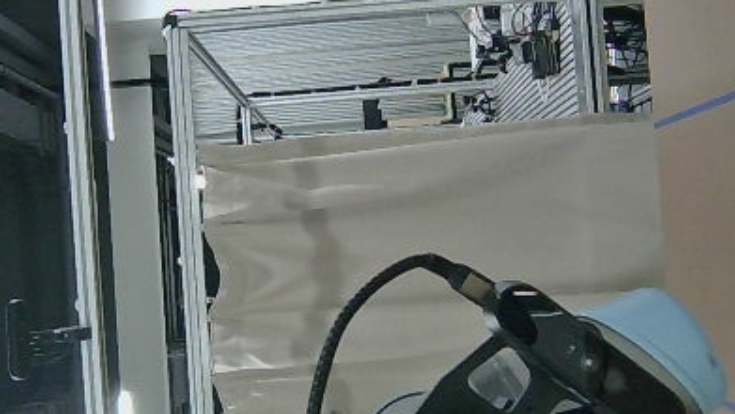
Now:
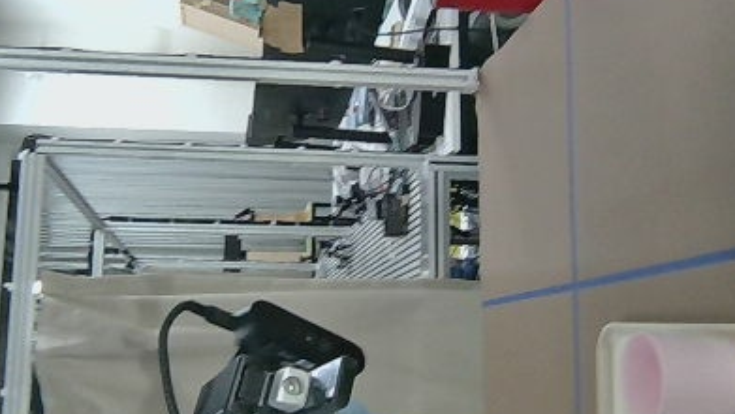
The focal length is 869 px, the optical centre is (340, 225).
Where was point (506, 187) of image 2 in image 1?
out of view
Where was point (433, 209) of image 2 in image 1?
[586, 43]
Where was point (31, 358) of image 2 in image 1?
[200, 229]
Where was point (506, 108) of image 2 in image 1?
out of view
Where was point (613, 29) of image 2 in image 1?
out of view
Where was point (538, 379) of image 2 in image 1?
[726, 190]
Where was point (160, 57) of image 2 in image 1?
out of view
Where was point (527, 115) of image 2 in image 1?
out of view
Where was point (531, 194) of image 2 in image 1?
out of view
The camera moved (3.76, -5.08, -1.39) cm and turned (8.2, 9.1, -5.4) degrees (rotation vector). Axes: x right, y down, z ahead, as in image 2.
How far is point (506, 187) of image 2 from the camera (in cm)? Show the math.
Match in image 1: out of view, so can't triangulate
Estimated depth: about 135.6 cm
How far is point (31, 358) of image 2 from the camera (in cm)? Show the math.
Match in image 1: (200, 229)
Lens distortion: small
Without the rotation = (200, 229) rotated by (-8.2, -9.1, 5.4) degrees = (45, 336)
Shift in y = 336 - 358 = -22 px
Pixels from centre = 336 - 225 = 111 px
Depth = (focal length * move down - pixels from centre * move ahead) / shift = (869 * (-5.08) - 111 * (-1.39)) / (-22) = (-4414.52 - (-154.29)) / (-22) = -4260.23 / (-22) = 193.6 cm
